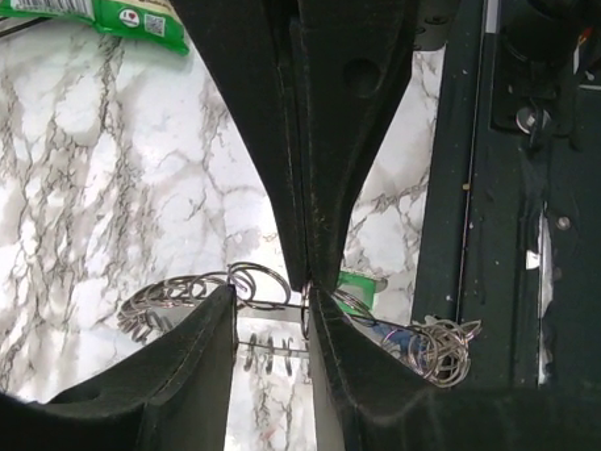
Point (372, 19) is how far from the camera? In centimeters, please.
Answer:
Roughly 9.3 cm.
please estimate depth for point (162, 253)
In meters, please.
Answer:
The camera is 0.432 m from point (162, 253).
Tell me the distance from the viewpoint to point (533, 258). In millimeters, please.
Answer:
That's 421 mm.
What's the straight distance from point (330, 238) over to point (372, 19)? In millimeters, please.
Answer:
They're about 66 mm apart.
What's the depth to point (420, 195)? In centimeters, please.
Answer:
I'd estimate 44.5 cm.
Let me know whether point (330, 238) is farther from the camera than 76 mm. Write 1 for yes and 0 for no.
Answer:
1
